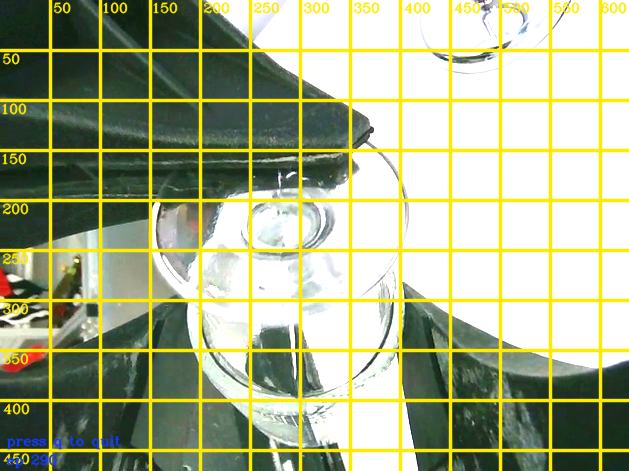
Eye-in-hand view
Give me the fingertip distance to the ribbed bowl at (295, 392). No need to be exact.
48 millimeters

